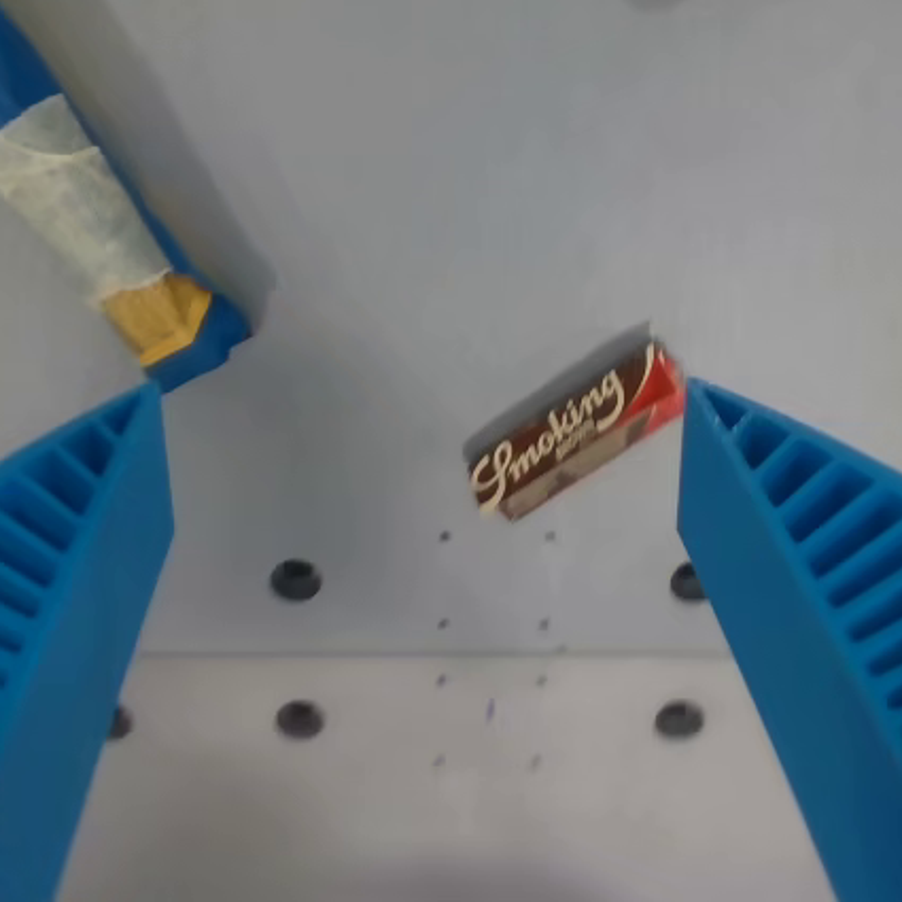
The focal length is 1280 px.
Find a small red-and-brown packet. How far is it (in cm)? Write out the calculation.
Location: (635, 397)
Endpoints: (478, 501), (678, 368)
Apparent span = sqrt((678 - 478)^2 + (501 - 368)^2) = 240 px
Actual span ≈ 7.6 cm
Distance from the camera = focal length * actual span / apparent span = 1280 * 7.6 / 240 = 40.5 cm
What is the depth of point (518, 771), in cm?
48.7
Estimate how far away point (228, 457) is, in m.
0.429
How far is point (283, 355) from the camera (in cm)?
41.4
